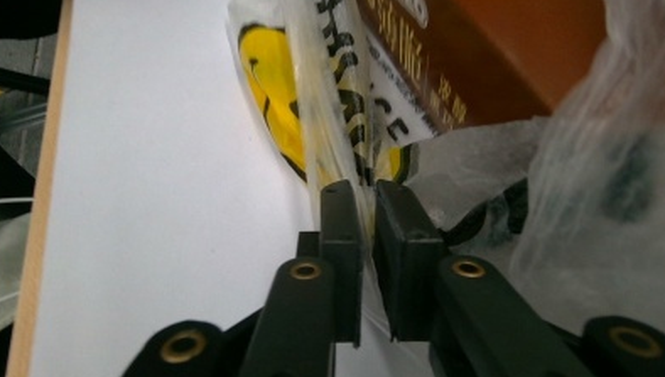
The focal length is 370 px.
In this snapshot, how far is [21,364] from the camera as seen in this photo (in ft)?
0.388

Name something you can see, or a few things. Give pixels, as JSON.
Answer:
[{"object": "printed film", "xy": [346, 125]}]

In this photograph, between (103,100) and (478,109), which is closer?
(478,109)

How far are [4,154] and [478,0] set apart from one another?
1.303 ft

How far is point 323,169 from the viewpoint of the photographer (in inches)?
4.34

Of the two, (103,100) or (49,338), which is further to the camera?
(103,100)

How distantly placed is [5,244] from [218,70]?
181mm

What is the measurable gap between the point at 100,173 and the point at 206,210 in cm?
5.3

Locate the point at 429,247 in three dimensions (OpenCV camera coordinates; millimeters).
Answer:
(19, 11, 71)

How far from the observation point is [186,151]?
14.9 cm

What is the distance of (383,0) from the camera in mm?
125

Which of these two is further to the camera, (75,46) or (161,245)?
(75,46)

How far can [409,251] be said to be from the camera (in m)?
0.071

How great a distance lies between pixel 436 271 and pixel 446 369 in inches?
0.67

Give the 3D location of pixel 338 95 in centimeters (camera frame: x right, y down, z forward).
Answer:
(0.2, -3.0, 11.8)

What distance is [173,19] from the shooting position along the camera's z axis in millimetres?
189

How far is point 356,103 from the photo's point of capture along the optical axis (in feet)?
0.380

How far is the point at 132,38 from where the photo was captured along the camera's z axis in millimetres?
187
